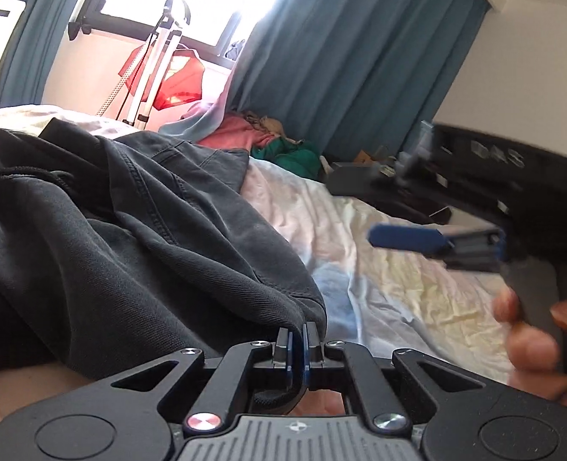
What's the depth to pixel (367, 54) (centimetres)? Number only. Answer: 173
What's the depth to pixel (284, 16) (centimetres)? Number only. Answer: 142
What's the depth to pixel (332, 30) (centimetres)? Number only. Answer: 162
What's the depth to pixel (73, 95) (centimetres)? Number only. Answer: 138
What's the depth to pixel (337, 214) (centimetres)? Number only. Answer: 74
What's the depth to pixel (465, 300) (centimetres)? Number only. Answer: 70
